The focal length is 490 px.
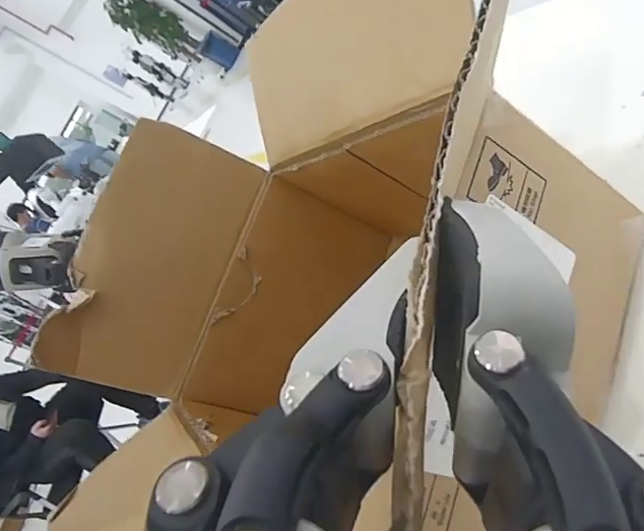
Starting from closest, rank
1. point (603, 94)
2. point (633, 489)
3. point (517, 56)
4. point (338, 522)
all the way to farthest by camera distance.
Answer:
point (633, 489)
point (338, 522)
point (603, 94)
point (517, 56)

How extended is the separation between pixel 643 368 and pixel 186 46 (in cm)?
609.0

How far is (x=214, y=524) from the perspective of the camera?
74 mm

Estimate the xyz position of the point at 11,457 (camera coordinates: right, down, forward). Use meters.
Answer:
(-1.208, 0.751, 2.191)

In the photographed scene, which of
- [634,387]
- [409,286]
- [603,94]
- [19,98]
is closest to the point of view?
[409,286]

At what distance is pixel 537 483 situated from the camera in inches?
2.66

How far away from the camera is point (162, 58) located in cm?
594.1

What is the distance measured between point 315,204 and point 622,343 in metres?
0.275

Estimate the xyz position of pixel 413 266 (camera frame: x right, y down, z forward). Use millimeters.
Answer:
(20, 0, 113)

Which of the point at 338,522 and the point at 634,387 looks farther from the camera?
the point at 634,387

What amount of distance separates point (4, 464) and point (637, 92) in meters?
2.547

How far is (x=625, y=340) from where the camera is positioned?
0.883 ft

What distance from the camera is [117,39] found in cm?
609.2

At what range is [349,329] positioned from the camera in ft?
0.326

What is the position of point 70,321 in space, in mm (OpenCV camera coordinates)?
(-184, 41, 408)

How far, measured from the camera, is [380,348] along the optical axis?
0.095 metres

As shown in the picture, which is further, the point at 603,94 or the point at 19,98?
the point at 19,98

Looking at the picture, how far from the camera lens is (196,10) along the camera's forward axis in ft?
17.051

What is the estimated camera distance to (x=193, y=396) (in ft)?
1.398

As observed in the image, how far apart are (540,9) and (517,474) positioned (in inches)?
22.04

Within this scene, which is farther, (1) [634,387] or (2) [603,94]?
(2) [603,94]

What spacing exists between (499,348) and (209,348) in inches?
14.67

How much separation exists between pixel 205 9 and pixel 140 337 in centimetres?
555.1
